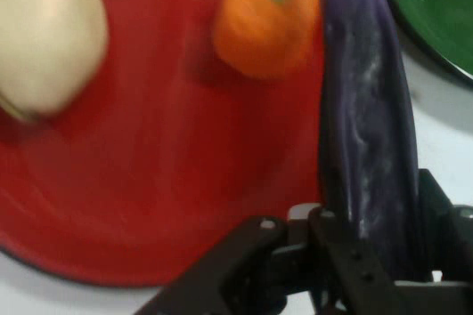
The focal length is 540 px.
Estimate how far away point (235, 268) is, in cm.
11.3
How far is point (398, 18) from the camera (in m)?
0.314
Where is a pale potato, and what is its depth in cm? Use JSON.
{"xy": [54, 34], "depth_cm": 26.3}
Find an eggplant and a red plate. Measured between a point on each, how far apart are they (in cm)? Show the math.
Eggplant: pixel (367, 150), depth ~ 15.6 cm
Red plate: pixel (175, 148), depth ~ 30.4 cm
Gap across the image ~ 8.7 cm
Depth gap = 30.4 - 15.6 = 14.8 cm
Distance = sqrt(gap across the image**2 + depth gap**2) = sqrt(8.7**2 + 14.8**2) = 17.2 cm
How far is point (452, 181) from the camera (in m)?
0.304
